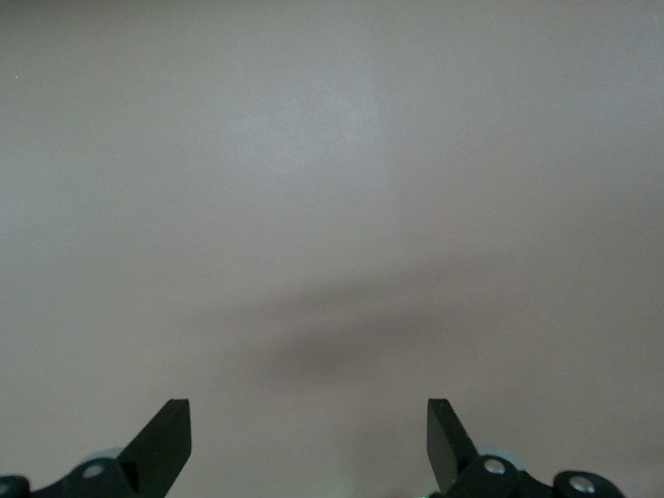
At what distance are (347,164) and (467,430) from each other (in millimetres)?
466

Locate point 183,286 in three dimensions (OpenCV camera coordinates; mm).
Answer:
(-230, 50, 607)

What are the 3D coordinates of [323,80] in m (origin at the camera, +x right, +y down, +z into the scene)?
(-0.017, -0.244, 0.565)

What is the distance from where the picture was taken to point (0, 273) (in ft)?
1.958

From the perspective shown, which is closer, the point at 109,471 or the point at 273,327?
the point at 109,471

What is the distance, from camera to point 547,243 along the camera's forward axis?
0.608m

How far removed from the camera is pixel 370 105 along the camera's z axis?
0.571 meters

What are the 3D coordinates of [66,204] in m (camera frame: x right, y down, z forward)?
(-0.393, -0.071, 0.584)

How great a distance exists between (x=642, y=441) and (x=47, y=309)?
975 millimetres

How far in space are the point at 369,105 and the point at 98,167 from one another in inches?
15.82

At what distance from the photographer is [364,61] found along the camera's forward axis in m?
0.562

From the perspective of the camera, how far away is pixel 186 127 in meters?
0.571

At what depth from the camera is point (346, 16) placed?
0.552 m

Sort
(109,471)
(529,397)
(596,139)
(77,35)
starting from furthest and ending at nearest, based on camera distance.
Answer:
(529,397)
(596,139)
(77,35)
(109,471)

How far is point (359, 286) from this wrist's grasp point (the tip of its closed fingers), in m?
0.451

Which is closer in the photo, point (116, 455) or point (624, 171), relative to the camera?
point (116, 455)

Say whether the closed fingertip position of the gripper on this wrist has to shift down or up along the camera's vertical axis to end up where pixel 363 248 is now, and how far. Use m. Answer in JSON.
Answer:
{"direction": "up", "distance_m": 0.070}

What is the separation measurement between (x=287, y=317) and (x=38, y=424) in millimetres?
435

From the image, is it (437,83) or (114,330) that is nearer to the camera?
(437,83)

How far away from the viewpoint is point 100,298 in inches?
23.88

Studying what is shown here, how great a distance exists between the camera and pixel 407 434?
65.0cm

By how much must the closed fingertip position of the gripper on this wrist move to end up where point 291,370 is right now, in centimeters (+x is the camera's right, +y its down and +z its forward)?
(-5.9, 12.2, 46.6)

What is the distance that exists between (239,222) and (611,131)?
56.3cm

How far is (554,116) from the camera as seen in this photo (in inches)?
22.80

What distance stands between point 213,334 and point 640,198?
2.234ft

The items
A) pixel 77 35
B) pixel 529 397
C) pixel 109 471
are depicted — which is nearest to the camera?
pixel 109 471

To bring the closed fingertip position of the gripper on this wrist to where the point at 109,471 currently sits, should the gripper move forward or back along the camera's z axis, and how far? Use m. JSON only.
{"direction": "back", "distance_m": 0.060}
